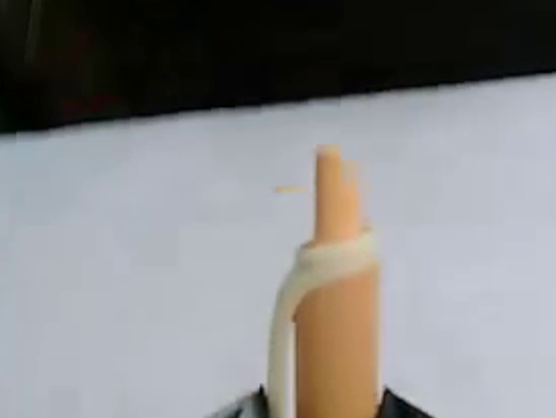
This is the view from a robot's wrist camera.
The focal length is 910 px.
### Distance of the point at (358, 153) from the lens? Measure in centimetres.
about 50.0 cm

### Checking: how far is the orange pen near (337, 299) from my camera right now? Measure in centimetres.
about 11.9 cm

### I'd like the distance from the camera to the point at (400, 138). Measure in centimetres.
about 50.0 cm

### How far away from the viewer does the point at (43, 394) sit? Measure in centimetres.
about 45.4 cm

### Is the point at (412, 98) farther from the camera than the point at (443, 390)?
yep

